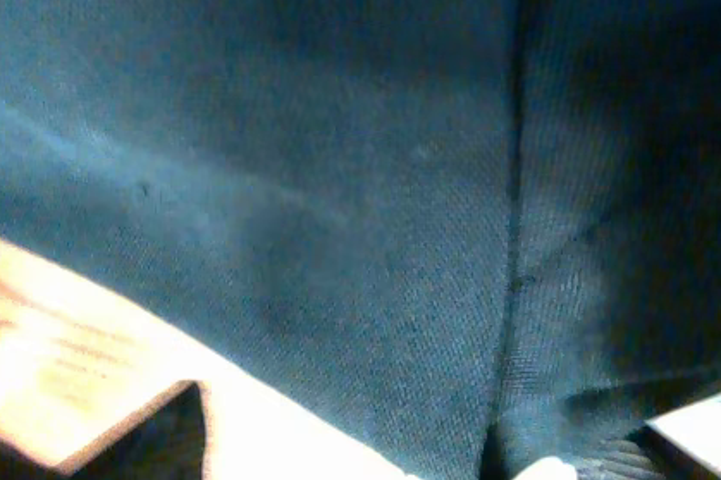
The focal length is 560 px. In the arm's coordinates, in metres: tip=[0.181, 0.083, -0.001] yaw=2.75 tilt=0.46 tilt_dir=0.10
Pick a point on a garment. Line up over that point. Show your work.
Garment: pixel (496, 160)
Spot straight below the gripper: (407, 378)
Gap right in the image ≈ 0.010 m
Gap up in the image ≈ 0.045 m
Image right, in the arm's axes = (cos(yaw), sin(yaw)) = (cos(2.75), sin(2.75)) = (-0.924, 0.382)
Image up, in the arm's axes = (-sin(yaw), cos(yaw)) = (-0.382, -0.924)
Move = gap right · image right + gap up · image up = 0.010 · (-0.924, 0.382) + 0.045 · (-0.382, -0.924) = (-0.026, -0.038) m
Target = tip + move = (0.181, 0.083) + (-0.026, -0.038) = (0.155, 0.045) m
Distance to move = √((-0.026)² + (-0.038)²) = 0.046 m
Lined up already (within 0.02 m)? 0.046 ≥ 0.02, so no
